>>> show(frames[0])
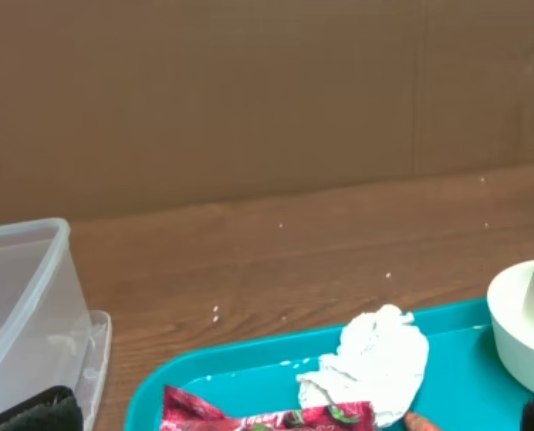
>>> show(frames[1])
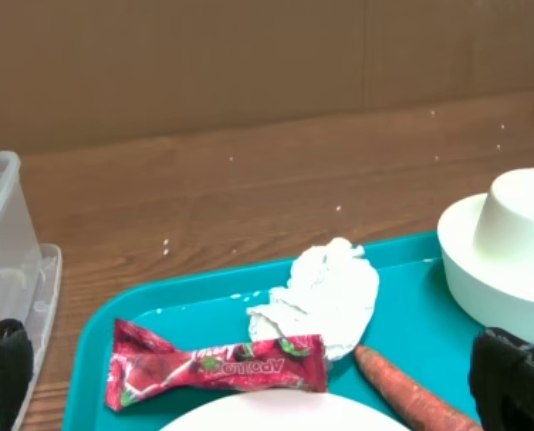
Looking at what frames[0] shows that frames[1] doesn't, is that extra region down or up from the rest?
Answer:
up
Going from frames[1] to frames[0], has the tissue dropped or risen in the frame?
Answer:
dropped
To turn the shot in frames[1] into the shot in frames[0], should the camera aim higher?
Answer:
yes
